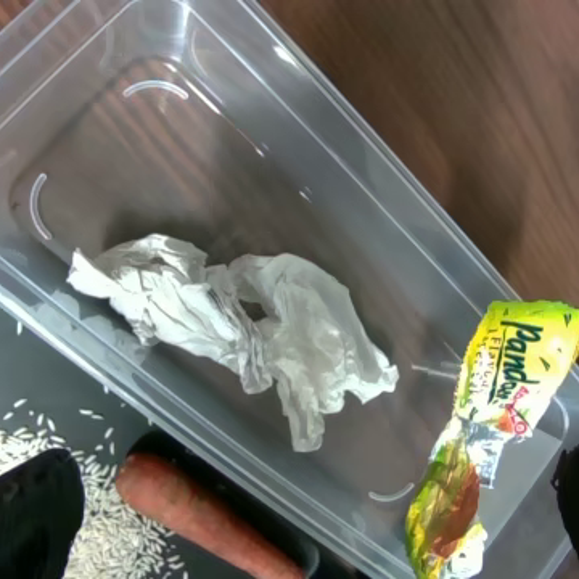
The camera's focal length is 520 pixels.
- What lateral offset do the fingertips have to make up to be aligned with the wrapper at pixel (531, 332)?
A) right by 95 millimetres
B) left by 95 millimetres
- A)
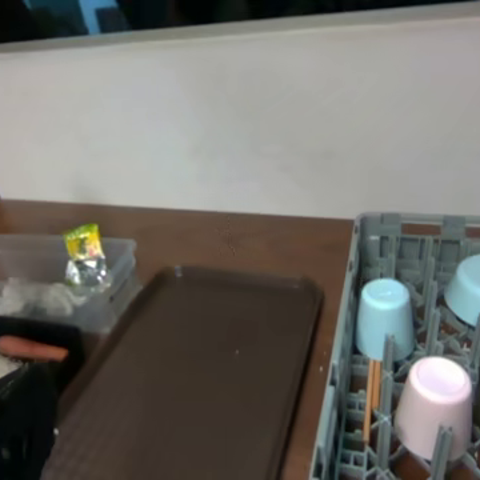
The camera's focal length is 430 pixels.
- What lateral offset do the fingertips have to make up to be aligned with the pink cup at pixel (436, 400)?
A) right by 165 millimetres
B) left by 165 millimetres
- A)
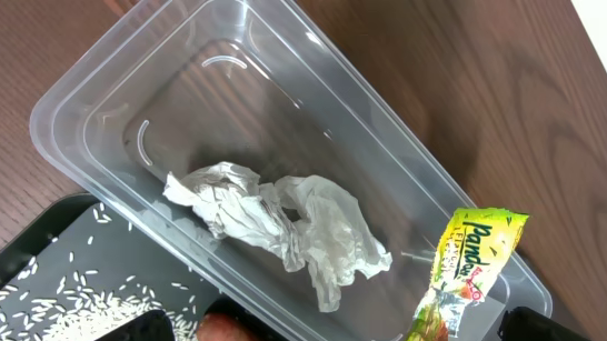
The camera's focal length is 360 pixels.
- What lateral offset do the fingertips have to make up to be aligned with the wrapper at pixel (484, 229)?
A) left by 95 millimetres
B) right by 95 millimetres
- B)
